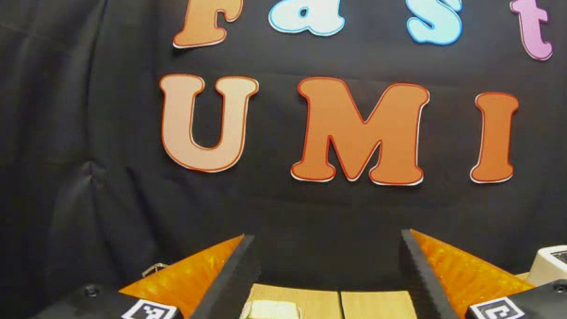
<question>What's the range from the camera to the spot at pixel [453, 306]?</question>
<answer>0.076 m</answer>
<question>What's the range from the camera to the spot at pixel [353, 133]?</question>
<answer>0.741 m</answer>
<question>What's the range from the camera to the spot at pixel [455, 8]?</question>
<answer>0.707 m</answer>
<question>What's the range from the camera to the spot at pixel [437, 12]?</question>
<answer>0.716 m</answer>
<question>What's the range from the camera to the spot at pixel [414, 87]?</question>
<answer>0.718 m</answer>
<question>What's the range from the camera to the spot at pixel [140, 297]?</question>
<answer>0.088 m</answer>
